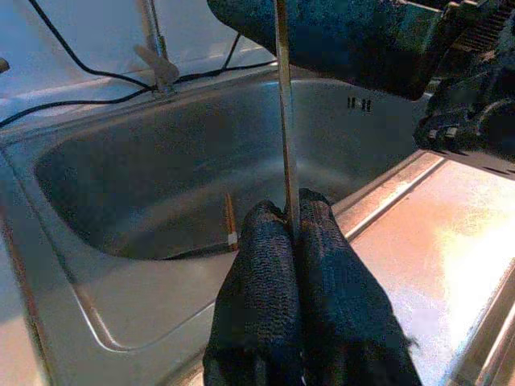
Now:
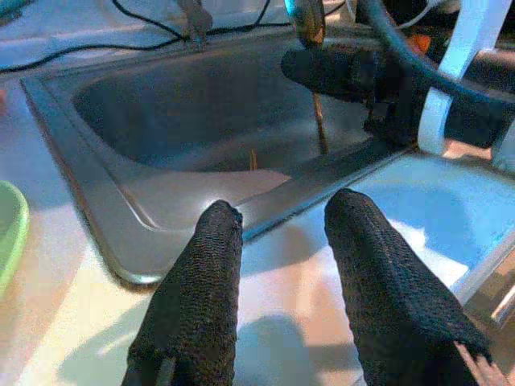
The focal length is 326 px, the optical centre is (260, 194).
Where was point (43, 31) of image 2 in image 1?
[7, 92]
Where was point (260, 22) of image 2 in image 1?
[227, 66]
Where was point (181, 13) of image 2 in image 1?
[146, 65]
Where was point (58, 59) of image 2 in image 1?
[21, 119]
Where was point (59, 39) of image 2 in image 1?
[23, 98]
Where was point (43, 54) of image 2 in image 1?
[7, 115]
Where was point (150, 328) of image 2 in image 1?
on the gripper
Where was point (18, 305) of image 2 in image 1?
out of view
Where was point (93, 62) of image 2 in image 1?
[59, 120]
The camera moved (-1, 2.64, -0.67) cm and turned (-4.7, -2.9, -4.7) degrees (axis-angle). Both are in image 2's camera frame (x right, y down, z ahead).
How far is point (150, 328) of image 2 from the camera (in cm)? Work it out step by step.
In image 1: it moves with the camera, so can't triangulate
Depth by eye ≈ 6.0 cm
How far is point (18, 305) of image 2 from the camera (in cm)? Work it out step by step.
In image 1: out of view, so can't triangulate
Depth by eye ≈ 13.5 cm
